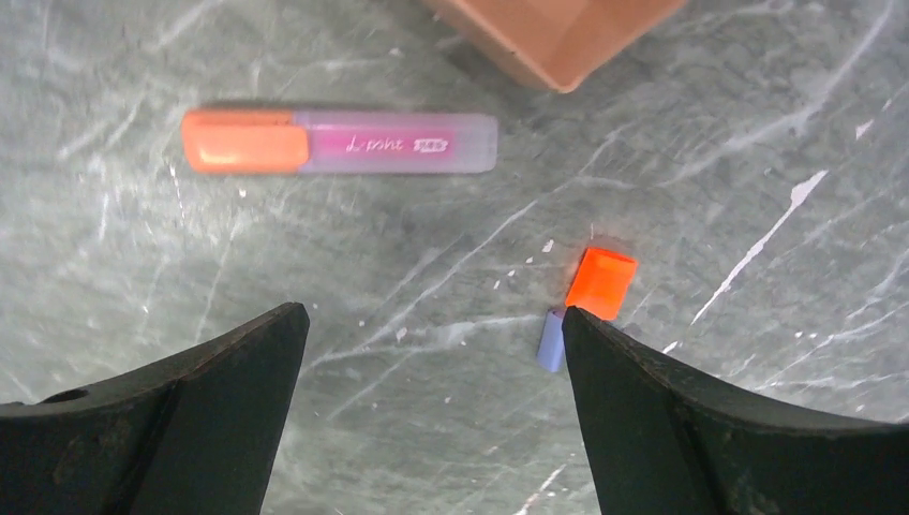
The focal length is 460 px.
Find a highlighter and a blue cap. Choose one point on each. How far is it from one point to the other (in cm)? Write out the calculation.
Highlighter: at (398, 143), depth: about 17.7 cm
Blue cap: at (551, 339), depth: about 23.6 cm
Offset in the image plane: about 11.1 cm
Depth offset = 23.6 - 17.7 = 5.9 cm
Distance = sqrt(offset in the image plane^2 + depth offset^2) = sqrt(11.1^2 + 5.9^2) = 12.6 cm
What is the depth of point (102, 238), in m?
0.187
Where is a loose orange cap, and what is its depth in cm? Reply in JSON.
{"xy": [600, 283], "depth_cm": 22.2}
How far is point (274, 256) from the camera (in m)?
0.202
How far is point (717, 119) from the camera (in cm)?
21.0
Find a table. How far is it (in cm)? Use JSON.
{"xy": [129, 269], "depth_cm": 19.4}
